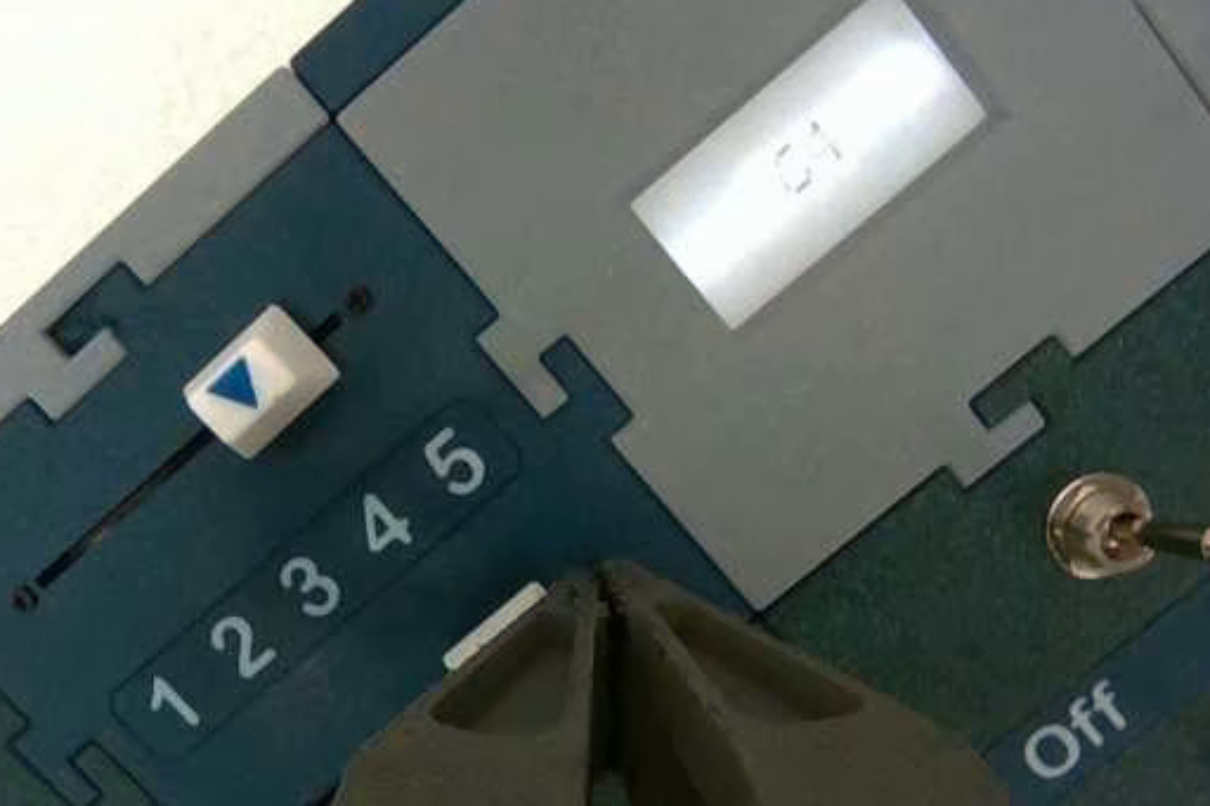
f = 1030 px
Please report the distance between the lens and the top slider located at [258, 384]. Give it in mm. Approx. 141mm
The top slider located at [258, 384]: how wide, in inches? Approx. 0.8in
